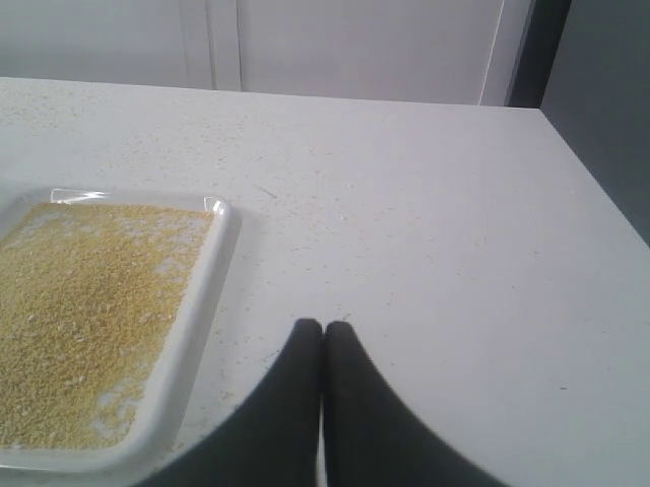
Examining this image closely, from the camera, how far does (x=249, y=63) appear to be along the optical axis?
30.95 inches

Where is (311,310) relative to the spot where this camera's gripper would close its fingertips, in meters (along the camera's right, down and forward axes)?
(-0.009, 0.035, 0.255)

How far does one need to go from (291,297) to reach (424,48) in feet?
1.732

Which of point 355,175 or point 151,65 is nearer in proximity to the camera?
point 355,175

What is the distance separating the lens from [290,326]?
1.188 ft

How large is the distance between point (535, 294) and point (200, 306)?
0.844ft

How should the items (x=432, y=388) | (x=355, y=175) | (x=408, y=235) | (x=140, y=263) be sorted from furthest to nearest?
(x=355, y=175) → (x=408, y=235) → (x=140, y=263) → (x=432, y=388)

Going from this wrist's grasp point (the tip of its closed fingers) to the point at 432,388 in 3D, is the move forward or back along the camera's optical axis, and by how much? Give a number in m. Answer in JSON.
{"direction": "forward", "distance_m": 0.202}

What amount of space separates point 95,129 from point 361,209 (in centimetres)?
35.3

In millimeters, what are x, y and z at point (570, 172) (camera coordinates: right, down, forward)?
(272, -54, 557)

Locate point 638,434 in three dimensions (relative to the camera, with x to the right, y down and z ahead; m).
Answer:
(0.186, 0.126, 0.299)

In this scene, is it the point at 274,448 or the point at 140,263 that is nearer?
the point at 274,448

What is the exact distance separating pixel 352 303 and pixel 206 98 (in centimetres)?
44.3

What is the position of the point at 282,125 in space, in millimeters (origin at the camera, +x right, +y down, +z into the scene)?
(-52, -123, 639)

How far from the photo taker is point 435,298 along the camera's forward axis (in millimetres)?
389

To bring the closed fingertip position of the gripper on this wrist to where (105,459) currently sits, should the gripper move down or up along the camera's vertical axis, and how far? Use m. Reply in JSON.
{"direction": "down", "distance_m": 0.099}

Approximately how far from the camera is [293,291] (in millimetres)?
391

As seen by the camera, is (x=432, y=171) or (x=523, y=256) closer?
(x=523, y=256)

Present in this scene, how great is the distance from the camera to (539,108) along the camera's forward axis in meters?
0.789

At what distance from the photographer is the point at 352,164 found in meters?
0.559

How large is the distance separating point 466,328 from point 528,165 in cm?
27.7

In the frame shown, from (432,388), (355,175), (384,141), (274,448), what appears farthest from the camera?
(384,141)

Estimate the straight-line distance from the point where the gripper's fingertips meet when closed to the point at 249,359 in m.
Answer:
0.231

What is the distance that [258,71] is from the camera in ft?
2.603

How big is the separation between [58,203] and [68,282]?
0.437 feet

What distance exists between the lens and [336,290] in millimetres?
394

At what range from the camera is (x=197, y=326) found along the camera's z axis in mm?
348
